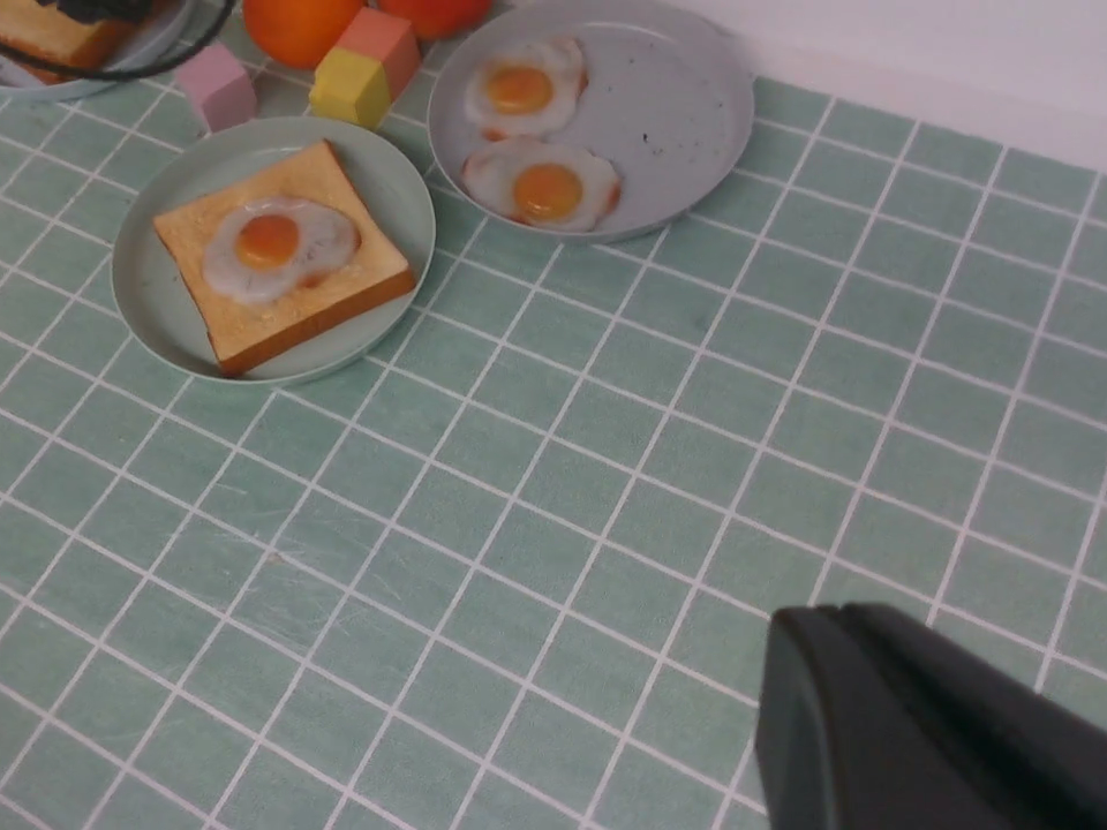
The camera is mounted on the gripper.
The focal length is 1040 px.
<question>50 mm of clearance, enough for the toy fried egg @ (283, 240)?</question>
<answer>nope</answer>
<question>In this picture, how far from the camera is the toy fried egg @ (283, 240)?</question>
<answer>582 mm, roughly.</answer>
